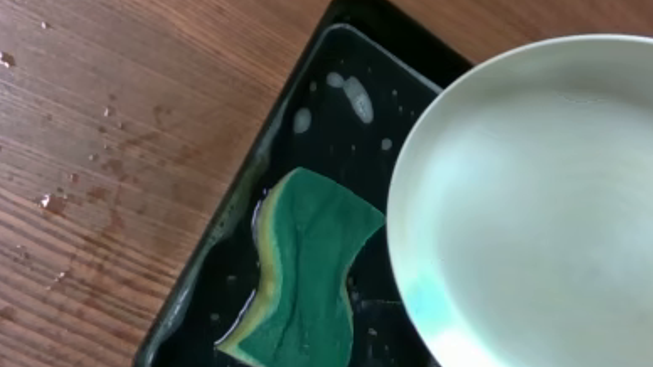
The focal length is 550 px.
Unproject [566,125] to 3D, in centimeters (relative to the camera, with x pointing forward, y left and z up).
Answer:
(19.4, -8.9, 2.2)

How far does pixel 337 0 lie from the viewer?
0.38 m

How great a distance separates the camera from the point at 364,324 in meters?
0.35

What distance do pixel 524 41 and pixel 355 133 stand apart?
0.17 m

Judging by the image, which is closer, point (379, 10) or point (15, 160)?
point (15, 160)

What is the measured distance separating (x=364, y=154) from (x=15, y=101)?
196 millimetres

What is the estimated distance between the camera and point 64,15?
1.060 ft

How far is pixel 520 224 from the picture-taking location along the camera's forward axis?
0.22 meters

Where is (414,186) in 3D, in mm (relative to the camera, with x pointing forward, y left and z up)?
(240, -40, -1)

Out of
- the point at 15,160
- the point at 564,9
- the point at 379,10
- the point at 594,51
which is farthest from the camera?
the point at 564,9

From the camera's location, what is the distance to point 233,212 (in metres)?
0.33

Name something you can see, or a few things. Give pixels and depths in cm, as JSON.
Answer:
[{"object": "wooden table", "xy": [4, 115], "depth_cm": 30.6}]

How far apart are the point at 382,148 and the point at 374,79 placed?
4.7 cm

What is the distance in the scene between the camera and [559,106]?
192 mm

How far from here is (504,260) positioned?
23.1 cm

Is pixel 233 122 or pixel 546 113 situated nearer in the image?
pixel 546 113

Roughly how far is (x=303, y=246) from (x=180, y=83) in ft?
0.39

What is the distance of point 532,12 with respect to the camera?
435mm
